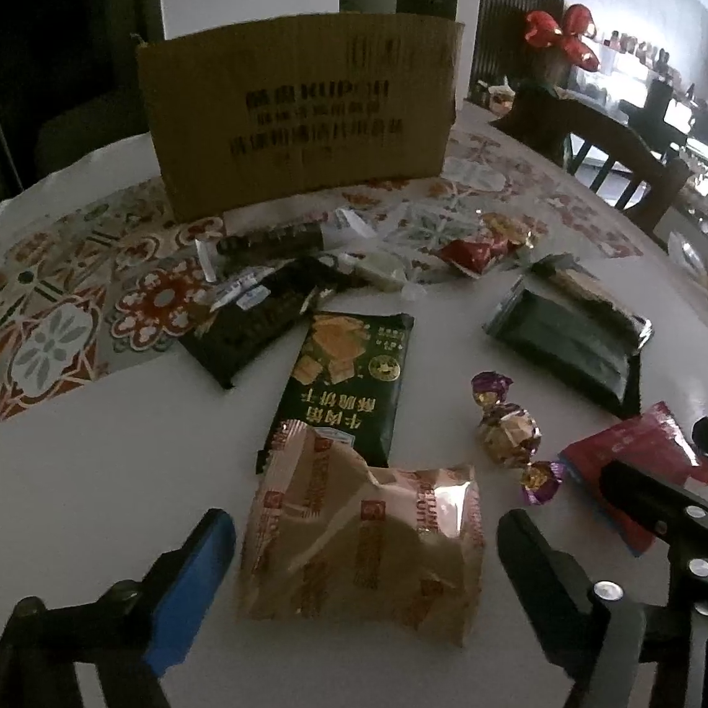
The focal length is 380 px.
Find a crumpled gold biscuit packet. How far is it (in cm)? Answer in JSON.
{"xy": [364, 548], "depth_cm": 10.2}
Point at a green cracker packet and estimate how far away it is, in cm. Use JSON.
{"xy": [346, 381], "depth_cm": 15.7}
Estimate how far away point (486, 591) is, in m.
0.124
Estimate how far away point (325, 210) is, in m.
0.251
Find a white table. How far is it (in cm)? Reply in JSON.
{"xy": [61, 486], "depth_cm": 13.7}
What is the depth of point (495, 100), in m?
1.547
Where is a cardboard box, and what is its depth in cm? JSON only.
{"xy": [302, 139], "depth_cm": 22.2}
